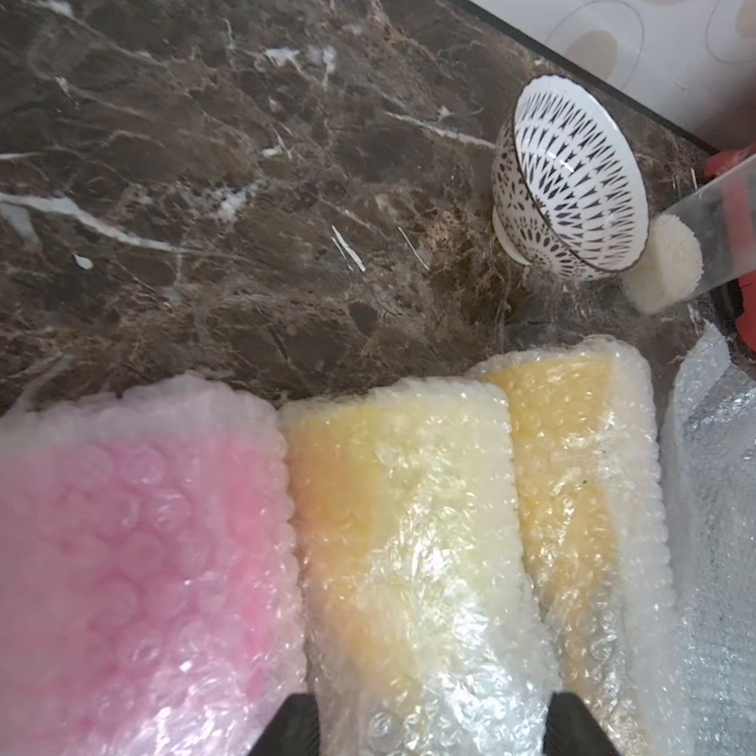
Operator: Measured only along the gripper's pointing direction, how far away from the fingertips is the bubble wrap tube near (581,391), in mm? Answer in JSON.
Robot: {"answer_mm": 139}
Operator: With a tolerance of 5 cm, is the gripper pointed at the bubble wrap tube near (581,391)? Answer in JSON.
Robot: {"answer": false}
